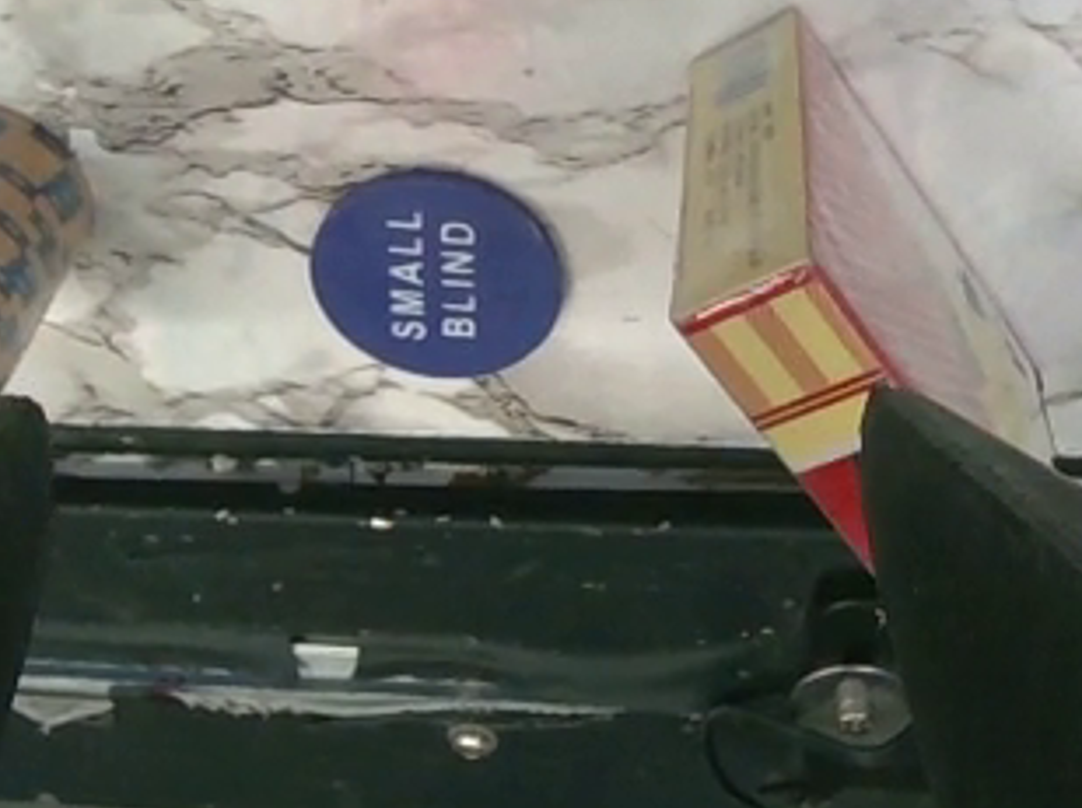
<question>I'm wondering whether the blue round button is less wide than 1.2 in.</question>
<answer>No.</answer>
<question>Compute the depth of the blue round button in camera coordinates.</question>
<answer>10.2 in.</answer>
